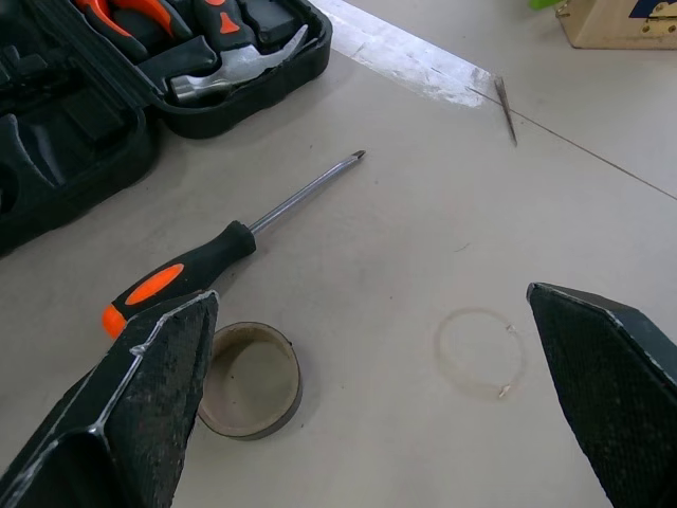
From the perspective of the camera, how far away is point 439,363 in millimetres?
198

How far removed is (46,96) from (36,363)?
0.597 ft

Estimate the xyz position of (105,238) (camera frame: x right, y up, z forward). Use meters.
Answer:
(-0.127, 0.009, 0.230)

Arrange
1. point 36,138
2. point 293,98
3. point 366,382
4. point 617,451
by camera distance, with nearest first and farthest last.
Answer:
1. point 617,451
2. point 366,382
3. point 36,138
4. point 293,98

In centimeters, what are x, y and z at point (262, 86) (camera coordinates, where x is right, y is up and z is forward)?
(-4.6, 10.9, 26.9)

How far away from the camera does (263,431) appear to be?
0.573ft

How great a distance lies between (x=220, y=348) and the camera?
7.89 inches

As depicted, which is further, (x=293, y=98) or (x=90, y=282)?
(x=293, y=98)

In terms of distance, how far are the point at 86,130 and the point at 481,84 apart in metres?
0.267

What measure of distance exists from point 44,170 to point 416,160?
0.216 meters

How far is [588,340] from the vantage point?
0.250 feet

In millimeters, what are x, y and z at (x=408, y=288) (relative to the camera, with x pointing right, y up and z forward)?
(39, -18, 218)

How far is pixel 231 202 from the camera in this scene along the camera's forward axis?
9.72 inches

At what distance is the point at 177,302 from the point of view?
0.279 feet

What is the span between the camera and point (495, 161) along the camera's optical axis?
26.0 cm

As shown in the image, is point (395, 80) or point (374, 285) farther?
point (395, 80)

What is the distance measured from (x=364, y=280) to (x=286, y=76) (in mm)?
153

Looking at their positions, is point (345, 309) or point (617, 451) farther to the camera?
point (345, 309)

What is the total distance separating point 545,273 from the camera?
0.721 feet

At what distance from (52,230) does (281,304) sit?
0.138 metres

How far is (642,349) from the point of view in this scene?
0.063 metres

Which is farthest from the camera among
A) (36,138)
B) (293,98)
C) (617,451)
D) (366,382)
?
(293,98)

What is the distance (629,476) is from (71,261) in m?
0.246
